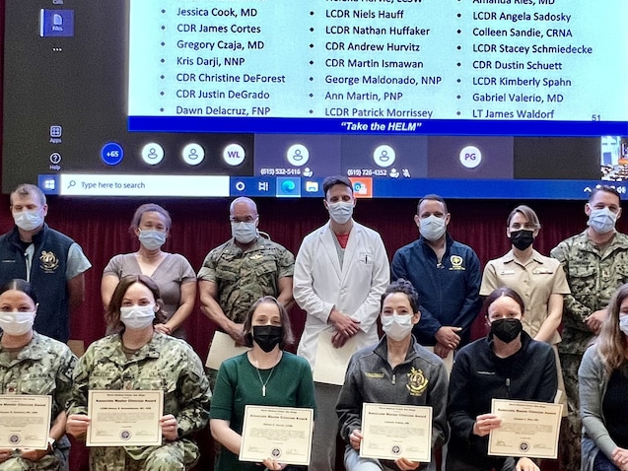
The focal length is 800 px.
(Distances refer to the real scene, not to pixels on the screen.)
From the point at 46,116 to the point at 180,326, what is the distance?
173cm

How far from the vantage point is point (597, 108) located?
5.26 m

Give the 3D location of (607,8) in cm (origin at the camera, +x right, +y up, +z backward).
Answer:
(198, 153, -530)

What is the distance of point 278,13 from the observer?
17.7 feet

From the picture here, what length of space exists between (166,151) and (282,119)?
31.4 inches

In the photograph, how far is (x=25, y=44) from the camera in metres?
5.45

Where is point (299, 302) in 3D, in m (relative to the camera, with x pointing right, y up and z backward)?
(-0.08, -0.38, -4.68)

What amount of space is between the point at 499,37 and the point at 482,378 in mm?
2728

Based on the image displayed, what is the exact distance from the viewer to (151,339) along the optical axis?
359 cm

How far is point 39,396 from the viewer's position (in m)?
3.45

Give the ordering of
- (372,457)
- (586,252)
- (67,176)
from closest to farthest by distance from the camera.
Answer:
(372,457) → (586,252) → (67,176)

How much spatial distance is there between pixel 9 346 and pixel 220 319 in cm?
138

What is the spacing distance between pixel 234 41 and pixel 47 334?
7.25 ft

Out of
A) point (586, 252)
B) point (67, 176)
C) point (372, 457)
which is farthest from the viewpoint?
point (67, 176)

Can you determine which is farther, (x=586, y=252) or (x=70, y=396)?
(x=586, y=252)

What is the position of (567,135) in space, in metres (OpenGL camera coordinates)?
(1.69, 0.67, -5.27)

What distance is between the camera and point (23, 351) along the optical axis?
3.66 metres

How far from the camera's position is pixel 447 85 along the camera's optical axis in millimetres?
5302

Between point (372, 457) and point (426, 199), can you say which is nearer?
point (372, 457)

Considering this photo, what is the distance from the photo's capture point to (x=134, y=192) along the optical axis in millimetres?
5388

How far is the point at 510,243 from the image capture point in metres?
5.26

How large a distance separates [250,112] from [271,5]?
0.74 metres
